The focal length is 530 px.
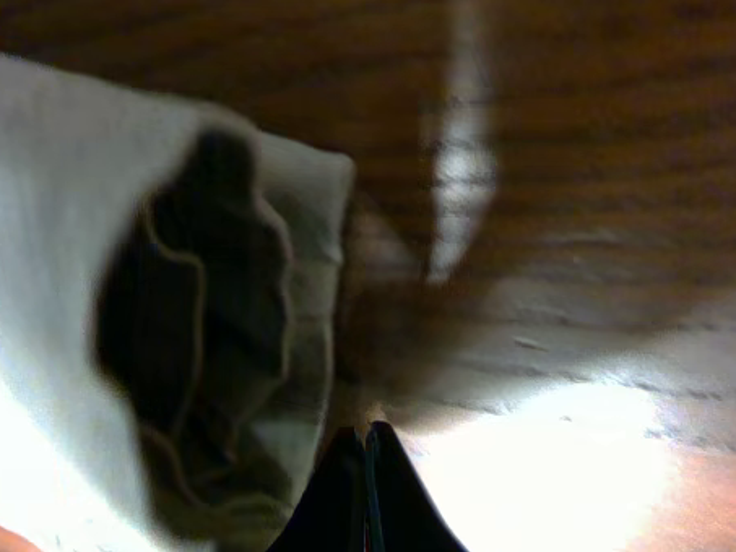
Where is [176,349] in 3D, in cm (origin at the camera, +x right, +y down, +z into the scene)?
(-3.5, 1.3, 9.5)

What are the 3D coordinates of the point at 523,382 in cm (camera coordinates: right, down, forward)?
(2.5, 1.7, 8.3)

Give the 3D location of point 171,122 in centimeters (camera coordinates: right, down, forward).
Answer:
(-2.8, -2.2, 7.5)

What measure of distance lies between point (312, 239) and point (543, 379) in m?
0.041

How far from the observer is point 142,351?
9.5cm

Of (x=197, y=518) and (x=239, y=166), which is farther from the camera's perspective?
(x=197, y=518)

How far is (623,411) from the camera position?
0.079 metres

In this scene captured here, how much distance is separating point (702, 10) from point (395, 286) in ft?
0.165

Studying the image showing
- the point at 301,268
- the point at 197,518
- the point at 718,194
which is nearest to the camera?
the point at 718,194

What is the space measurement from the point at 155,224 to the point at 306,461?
5.6cm

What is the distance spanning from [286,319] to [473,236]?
0.036 m

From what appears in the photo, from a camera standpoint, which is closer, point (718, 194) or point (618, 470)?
point (718, 194)

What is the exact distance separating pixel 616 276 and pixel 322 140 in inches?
1.68

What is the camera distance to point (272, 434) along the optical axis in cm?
10.4

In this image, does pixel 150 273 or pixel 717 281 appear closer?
pixel 717 281

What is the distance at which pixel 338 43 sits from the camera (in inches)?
2.52

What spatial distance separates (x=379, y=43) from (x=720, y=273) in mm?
49

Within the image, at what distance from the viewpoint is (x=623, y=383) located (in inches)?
3.01

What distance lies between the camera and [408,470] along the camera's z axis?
0.074 m

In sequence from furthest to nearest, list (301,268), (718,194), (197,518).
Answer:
1. (197,518)
2. (301,268)
3. (718,194)

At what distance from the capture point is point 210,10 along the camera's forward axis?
0.223 feet

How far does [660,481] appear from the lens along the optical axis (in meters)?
0.084

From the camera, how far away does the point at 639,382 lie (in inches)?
2.96
